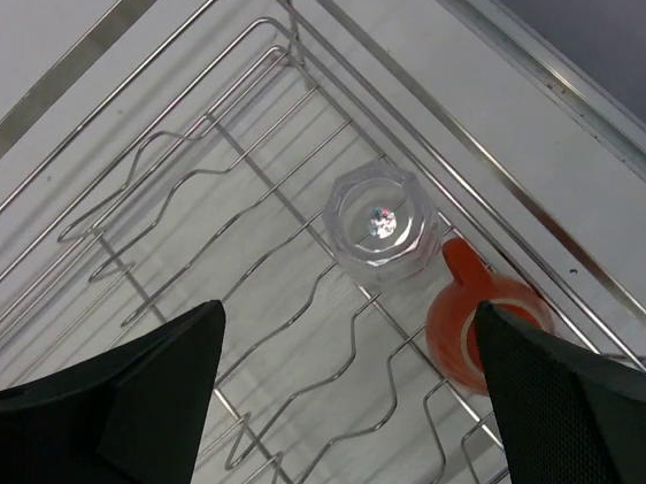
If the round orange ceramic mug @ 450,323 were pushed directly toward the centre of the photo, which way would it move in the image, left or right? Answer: Left.
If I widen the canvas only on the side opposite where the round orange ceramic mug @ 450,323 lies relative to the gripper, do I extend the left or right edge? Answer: Left.
